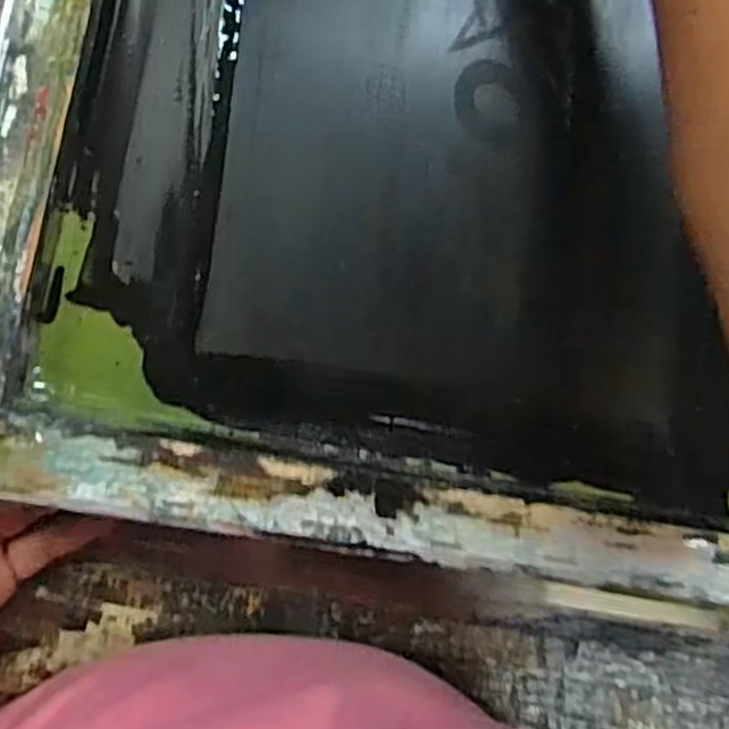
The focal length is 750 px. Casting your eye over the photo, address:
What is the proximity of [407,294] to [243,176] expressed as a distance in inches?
3.93

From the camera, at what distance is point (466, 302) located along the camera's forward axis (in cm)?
38.6

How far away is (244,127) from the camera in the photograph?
0.346 metres

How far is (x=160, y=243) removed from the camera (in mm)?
345

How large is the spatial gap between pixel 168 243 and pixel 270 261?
0.050m

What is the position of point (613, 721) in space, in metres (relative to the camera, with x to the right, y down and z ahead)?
(0.129, 0.179, 0.482)

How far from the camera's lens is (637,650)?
1.577 feet

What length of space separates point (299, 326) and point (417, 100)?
0.127 metres

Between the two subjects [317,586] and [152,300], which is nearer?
[152,300]

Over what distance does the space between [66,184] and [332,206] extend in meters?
0.127

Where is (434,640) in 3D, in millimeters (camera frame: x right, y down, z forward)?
(33, 136, 457)

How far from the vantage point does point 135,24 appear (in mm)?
331

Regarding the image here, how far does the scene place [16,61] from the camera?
288 mm

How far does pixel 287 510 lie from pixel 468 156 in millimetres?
187

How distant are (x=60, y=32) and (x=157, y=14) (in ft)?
0.194

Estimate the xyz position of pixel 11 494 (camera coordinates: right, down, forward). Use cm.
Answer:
(-14.4, 4.7, 31.3)

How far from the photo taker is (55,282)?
337 mm

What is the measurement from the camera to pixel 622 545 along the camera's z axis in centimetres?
36.0

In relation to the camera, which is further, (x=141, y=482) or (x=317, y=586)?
(x=317, y=586)

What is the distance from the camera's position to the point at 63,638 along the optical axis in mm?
422
